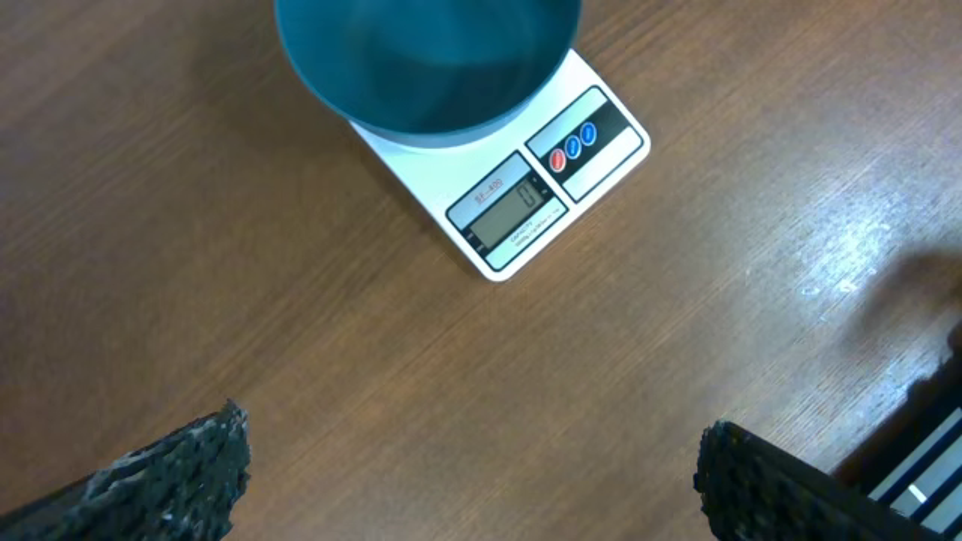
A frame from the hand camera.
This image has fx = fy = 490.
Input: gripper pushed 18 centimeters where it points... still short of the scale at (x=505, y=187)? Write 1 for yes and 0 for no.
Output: 1
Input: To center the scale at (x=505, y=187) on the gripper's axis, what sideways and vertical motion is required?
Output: Move 0.016 meters right and 0.024 meters down.
